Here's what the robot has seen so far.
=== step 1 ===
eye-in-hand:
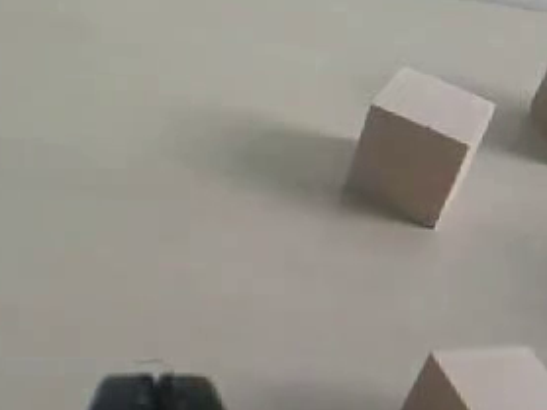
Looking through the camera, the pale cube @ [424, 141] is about 0.45 m away.
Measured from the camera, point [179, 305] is 0.38 m away.
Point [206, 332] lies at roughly 0.38 m from the camera.
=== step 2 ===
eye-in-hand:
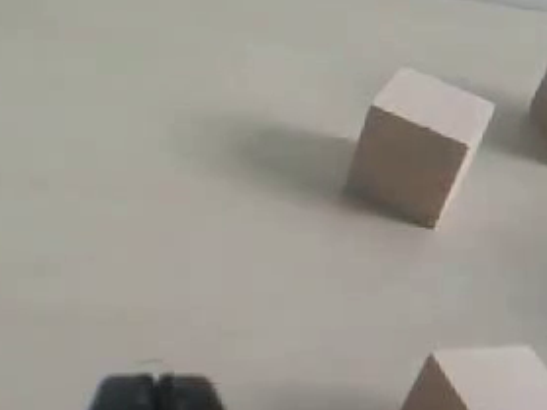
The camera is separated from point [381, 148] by 0.46 m.
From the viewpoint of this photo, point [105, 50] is 0.54 m away.
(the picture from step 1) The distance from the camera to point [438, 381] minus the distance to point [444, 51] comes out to -0.29 m.
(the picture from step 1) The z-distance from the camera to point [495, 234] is 0.48 m.
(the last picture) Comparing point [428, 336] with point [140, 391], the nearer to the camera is point [140, 391].
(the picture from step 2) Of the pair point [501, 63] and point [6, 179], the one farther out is point [501, 63].
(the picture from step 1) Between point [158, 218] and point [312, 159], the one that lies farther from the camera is point [312, 159].
